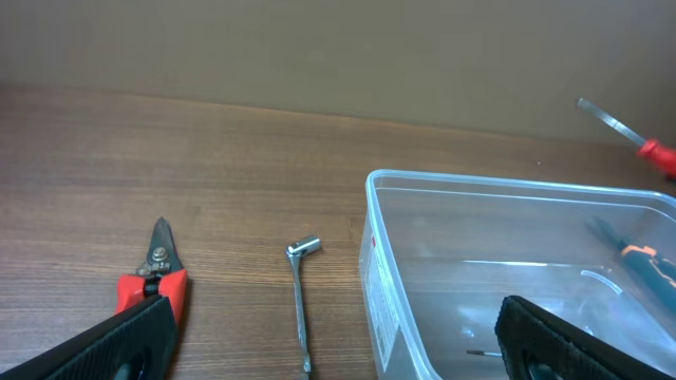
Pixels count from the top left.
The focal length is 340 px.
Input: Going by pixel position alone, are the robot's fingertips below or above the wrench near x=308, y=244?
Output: The robot's fingertips appear below the wrench near x=308, y=244 in the photo.
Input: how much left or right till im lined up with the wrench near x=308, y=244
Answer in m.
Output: From here, 0.028 m to the left.
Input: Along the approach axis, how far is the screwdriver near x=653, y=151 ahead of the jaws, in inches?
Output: Around 4.8 in to go.
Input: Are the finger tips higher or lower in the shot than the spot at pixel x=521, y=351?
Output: The finger tips are higher in the shot.
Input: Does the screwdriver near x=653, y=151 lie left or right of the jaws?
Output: Right, as far as I can tell.
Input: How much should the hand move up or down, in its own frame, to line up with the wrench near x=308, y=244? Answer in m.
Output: Move 0.117 m down.
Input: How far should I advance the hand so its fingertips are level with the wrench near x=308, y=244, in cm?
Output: The wrench near x=308, y=244: 20.1 cm.
